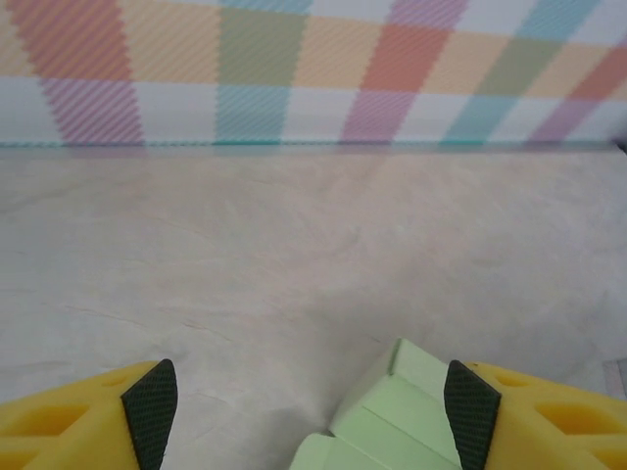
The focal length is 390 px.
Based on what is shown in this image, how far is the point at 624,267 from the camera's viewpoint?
1.779ft

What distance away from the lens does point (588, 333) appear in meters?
0.47

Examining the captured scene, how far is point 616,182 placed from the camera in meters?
0.64

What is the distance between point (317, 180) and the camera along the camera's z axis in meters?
0.49

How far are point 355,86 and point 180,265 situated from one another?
0.30 m

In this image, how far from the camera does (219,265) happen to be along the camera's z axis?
1.327 ft

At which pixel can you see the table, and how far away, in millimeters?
[294, 244], 439 millimeters

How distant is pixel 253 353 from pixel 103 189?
0.24 m

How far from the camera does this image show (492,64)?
19.49 inches

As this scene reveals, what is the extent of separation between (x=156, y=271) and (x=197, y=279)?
4.1 centimetres

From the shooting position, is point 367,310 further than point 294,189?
No

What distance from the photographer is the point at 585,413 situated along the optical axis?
67mm

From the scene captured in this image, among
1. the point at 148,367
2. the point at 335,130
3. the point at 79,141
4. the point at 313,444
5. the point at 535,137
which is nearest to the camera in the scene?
the point at 148,367

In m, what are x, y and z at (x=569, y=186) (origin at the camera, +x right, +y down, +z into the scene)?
(0.418, -0.079, 0.608)

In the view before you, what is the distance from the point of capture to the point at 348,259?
44.4cm

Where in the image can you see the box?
[396, 421]

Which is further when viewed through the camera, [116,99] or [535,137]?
[535,137]

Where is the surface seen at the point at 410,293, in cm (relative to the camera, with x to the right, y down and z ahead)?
(11.8, 6.5, 44.0)

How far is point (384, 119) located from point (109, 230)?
378mm
